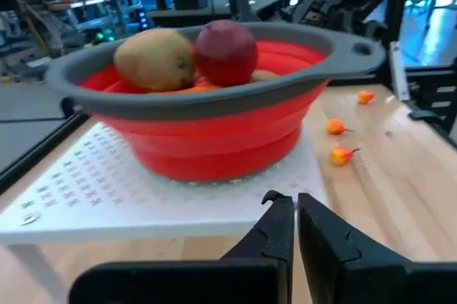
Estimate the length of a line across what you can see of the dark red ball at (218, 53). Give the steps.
Real span ≈ 4.7 cm
Edges: (195, 53), (257, 53)
Span in pixels = 257 - 195 = 62 px
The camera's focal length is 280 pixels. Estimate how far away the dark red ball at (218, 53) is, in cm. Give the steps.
Distance from the camera = focal length × real span / span in pixels = 280 × 4.7 / 62 = 21.2 cm
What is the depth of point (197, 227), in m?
0.176
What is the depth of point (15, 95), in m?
3.426
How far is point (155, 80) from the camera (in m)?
0.212
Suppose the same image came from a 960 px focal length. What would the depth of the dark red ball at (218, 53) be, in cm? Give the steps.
Distance from the camera = focal length × real span / span in pixels = 960 × 4.7 / 62 = 72.8 cm
